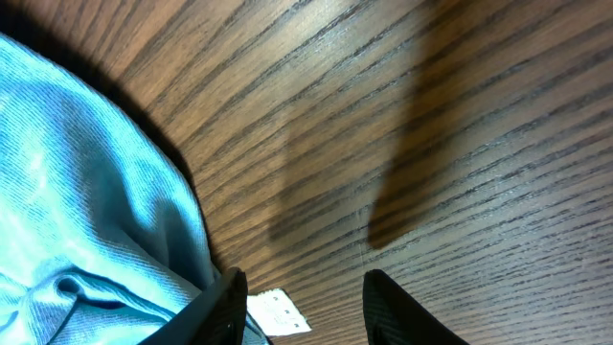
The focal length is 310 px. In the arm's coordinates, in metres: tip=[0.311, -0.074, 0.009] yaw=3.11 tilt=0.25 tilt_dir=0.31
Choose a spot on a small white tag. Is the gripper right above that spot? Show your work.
Small white tag: pixel (273, 310)
Going straight down, the gripper lands at: (315, 245)
Error right in the picture: about -0.018 m
Error up in the picture: about -0.042 m
Picture right, in the arm's axes = (cos(yaw), sin(yaw)) = (cos(3.11), sin(3.11)) = (-1.000, 0.032)
Picture up, in the arm's axes = (-sin(yaw), cos(yaw)) = (-0.032, -1.000)
Move = error right * picture right + error up * picture up = -0.018 * (-1.000, 0.032) + (-0.042) * (-0.032, -1.000) = (0.019, 0.041) m
New position = tip + move = (0.311, -0.074) + (0.019, 0.041) = (0.330, -0.033) m
Length of the move = sqrt(0.019^2 + 0.041^2) = 0.045 m
Lined up (within 0.02 m)? 0.045 >= 0.02, so no
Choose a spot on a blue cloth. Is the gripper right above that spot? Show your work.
Blue cloth: pixel (107, 267)
Going straight down, the gripper lands at: (315, 245)
Error right in the picture: about -0.062 m
Error up in the picture: about 0.000 m
Picture right, in the arm's axes = (cos(yaw), sin(yaw)) = (cos(3.11), sin(3.11)) = (-1.000, 0.032)
Picture up, in the arm's axes = (-sin(yaw), cos(yaw)) = (-0.032, -1.000)
Move = error right * picture right + error up * picture up = -0.062 * (-1.000, 0.032) + 0.000 * (-0.032, -1.000) = (0.062, -0.002) m
New position = tip + move = (0.311, -0.074) + (0.062, -0.002) = (0.373, -0.076) m
Length of the move = sqrt(0.062^2 + (-0.002)^2) = 0.062 m
Lined up (within 0.02 m)? 0.062 >= 0.02, so no
